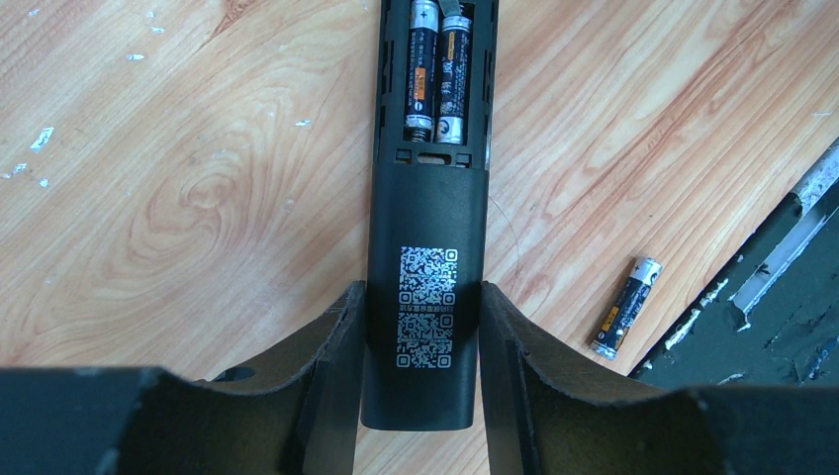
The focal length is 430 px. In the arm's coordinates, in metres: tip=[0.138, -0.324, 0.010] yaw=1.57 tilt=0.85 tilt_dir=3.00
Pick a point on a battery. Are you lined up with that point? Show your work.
Battery: at (633, 294)
Spot straight below the gripper: (419, 288)
Error right in the image ≈ 0.083 m
Error up in the image ≈ -0.002 m
Image right, in the arm's axes = (cos(yaw), sin(yaw)) = (cos(1.57), sin(1.57)) = (0.001, 1.000)
Image up, in the arm's axes = (-sin(yaw), cos(yaw)) = (-1.000, 0.001)
Move = error right × image right + error up × image up = 0.083 × (0.001, 1.000) + (-0.002) × (-1.000, 0.001) = (0.002, 0.083) m
Goal = tip + move = (0.138, -0.324) + (0.002, 0.083) = (0.140, -0.241) m
Distance to move = √(0.002² + 0.083²) = 0.083 m
Lined up (within 0.02 m)? 0.083 ≥ 0.02, so no
